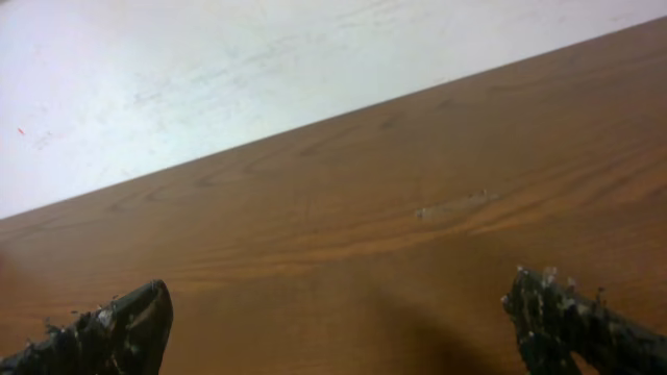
- Verify: the point at 230,134 has smaller depth from the camera than the point at 215,55.
- No
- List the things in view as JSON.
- ["brown wood-grain surface", "white surface", "two dark, worn gripper fingers"]
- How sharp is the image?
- The image is somewhat soft and blurry.
- Of the point at 441,65 and the point at 577,243, which one is farther from the camera?
- The point at 441,65
- What's the z-distance of the white wall at 261,72 from the camera (centimetres)? A rough figure will do.
- About 57cm
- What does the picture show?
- A brown wood-grain surface with a white surface beyond its slanted edge, and two dark, worn gripper fingers at the bottom corners.
